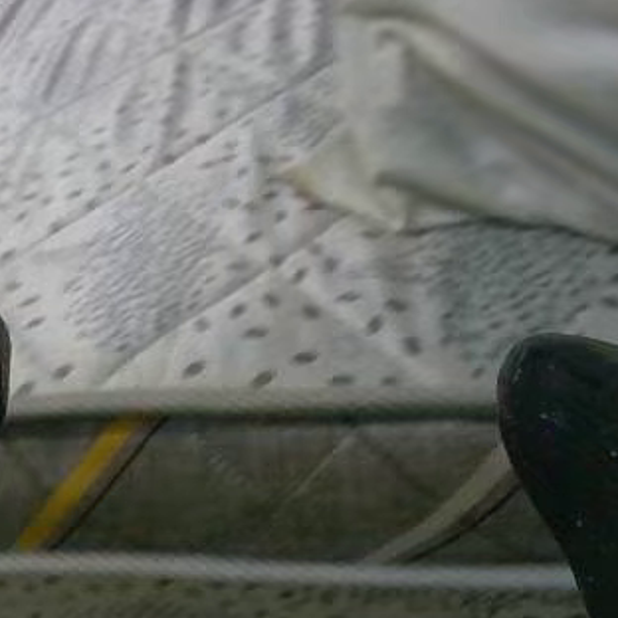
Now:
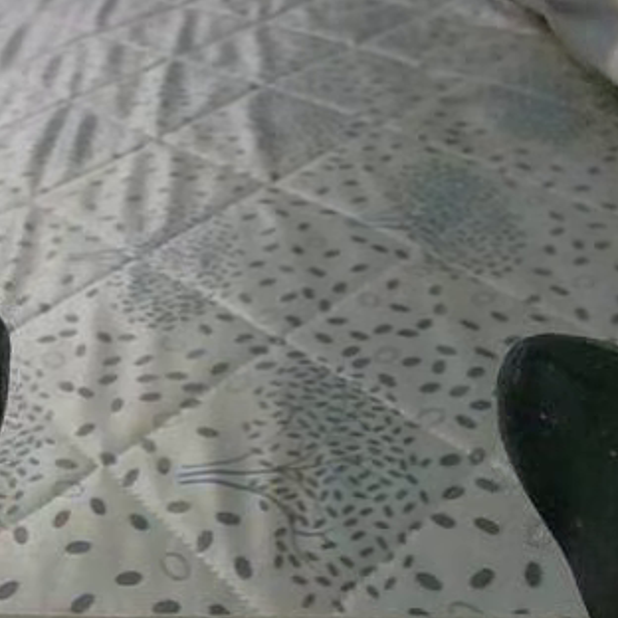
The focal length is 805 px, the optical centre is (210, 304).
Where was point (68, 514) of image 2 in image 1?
[244, 307]
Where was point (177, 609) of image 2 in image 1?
[351, 381]
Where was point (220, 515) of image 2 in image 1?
[388, 304]
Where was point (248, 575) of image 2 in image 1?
[417, 352]
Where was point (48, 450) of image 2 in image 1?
[220, 256]
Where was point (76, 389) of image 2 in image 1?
[240, 204]
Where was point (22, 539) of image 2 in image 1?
[203, 329]
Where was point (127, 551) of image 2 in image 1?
[302, 336]
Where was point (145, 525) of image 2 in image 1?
[316, 314]
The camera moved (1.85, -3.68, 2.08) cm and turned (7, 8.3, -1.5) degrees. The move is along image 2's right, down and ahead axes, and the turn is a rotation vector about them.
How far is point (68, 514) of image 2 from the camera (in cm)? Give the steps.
In image 1: (244, 307)
Lens distortion: small
With the camera's turn undone = (244, 307) rotated by (-7, -8.3, 1.5) degrees = (125, 406)
Shift in y = 406 - 514 = -108 px
Pixels from centre = 406 - 304 = 102 px
Depth = (focal length × move down - pixels from centre × move ahead) / shift = (805 × (-3.68) - 102 × 2.08) / (-108) = (-2962.4 - 212.16) / (-108) = -3174.56 / (-108) = 29.4 cm
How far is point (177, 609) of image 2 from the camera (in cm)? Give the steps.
In image 1: (351, 381)
Lens distortion: small
With the camera's turn undone = (351, 381) rotated by (-7, -8.3, 1.5) degrees = (231, 482)
Shift in y = 482 - 609 = -127 px
Pixels from centre = 482 - 304 = 178 px
Depth = (focal length × move down - pixels from centre × move ahead) / shift = (805 × (-3.68) - 178 × 2.08) / (-127) = (-2962.4 - 370.24) / (-127) = -3332.64 / (-127) = 26.2 cm
